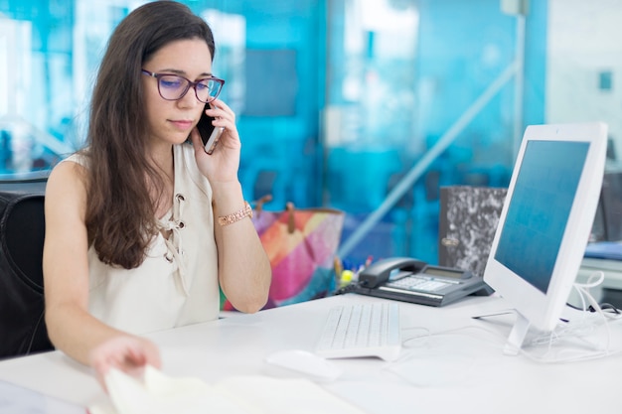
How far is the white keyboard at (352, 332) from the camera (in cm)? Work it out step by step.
Edges: (315, 346), (401, 346)
Actual size parallel to the image plane ~ 16.2 cm
Size in the image = 401 - 315 = 86 px
Focal length ~ 700 px
Distance = focal length * actual size / size in the image = 700 * 16.2 / 86 = 131.9 cm
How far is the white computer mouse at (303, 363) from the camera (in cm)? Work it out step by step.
Edges: (272, 353), (340, 374)
Actual size parallel to the image plane ~ 11.7 cm
Size in the image = sqrt((340 - 272)**2 + (374 - 353)**2) = 71 px
Distance = focal length * actual size / size in the image = 700 * 11.7 / 71 = 115.4 cm
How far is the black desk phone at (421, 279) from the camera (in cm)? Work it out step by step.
Edges: (361, 272), (480, 291)
Actual size parallel to the image plane ~ 30.9 cm
Size in the image = sqrt((480 - 361)**2 + (291 - 272)**2) = 121 px
Distance = focal length * actual size / size in the image = 700 * 30.9 / 121 = 178.8 cm
